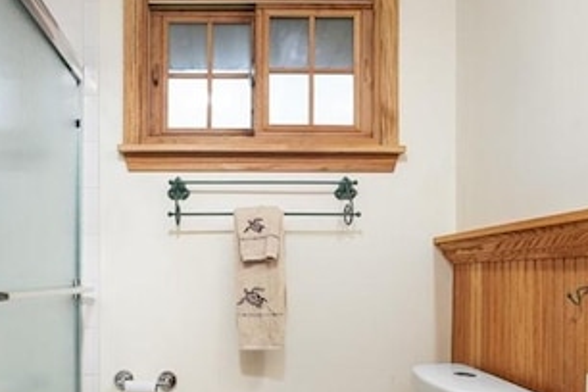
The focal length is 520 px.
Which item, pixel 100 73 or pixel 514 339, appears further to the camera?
pixel 100 73

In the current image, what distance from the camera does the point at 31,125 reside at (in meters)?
1.32

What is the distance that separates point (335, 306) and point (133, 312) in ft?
2.26

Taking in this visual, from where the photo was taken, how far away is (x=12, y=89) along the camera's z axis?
1213 mm

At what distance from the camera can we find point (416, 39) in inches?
77.6

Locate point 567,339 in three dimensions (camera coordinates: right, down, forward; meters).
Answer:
(0.60, 0.33, 1.23)

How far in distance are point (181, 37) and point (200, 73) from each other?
15 cm

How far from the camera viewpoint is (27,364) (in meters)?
1.22

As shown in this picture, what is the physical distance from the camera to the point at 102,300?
1.67 metres

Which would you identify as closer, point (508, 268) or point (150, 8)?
point (508, 268)

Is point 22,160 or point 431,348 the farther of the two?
point 431,348

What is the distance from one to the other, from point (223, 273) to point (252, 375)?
0.36m

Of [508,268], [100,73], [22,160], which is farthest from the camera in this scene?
[100,73]

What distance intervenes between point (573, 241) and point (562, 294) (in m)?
0.14

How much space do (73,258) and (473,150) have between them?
1.34 metres

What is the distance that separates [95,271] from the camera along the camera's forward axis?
168cm

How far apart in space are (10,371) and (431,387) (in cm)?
107

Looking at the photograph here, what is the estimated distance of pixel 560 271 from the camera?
4.21 feet

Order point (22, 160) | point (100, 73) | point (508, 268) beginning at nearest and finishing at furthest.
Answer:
point (22, 160)
point (508, 268)
point (100, 73)

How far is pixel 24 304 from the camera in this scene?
119 cm

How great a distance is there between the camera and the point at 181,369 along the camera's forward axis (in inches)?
65.8

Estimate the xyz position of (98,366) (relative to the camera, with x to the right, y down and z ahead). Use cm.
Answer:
(-66, 57, 163)

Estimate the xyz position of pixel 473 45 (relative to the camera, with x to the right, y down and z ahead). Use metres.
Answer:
(0.55, -0.46, 1.85)
